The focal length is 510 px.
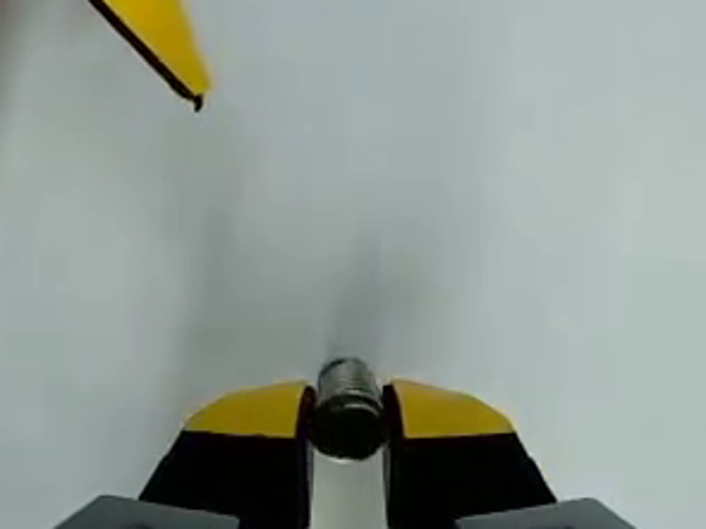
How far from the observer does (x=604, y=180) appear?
6.34 inches

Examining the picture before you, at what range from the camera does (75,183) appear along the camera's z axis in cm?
14.9

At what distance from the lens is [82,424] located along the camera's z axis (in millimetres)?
143

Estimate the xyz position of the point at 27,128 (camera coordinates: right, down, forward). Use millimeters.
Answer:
(-116, -44, 150)

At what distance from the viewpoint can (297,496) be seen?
7.4 centimetres

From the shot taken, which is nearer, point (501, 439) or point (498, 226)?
point (501, 439)

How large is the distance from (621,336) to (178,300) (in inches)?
5.71

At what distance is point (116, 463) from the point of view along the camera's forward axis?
143 mm

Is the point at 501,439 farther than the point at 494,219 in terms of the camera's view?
No

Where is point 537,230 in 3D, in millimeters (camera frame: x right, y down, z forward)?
(60, -9, 158)

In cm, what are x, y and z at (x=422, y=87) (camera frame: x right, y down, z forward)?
(2.3, -5.8, 15.9)

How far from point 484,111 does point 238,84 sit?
8.3 cm

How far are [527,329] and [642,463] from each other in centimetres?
7.3

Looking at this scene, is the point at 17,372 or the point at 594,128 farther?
the point at 594,128

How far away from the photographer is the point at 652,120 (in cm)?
16.5

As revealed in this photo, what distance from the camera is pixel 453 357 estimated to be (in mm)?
153

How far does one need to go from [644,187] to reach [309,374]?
0.435ft

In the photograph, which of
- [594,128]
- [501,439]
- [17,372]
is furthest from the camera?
[594,128]

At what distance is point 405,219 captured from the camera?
155 mm

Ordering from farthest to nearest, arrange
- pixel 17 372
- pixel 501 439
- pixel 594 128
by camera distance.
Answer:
pixel 594 128
pixel 17 372
pixel 501 439

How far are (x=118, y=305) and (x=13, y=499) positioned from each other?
89mm

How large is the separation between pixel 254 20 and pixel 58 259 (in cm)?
10.6

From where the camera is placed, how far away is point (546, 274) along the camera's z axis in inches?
6.18
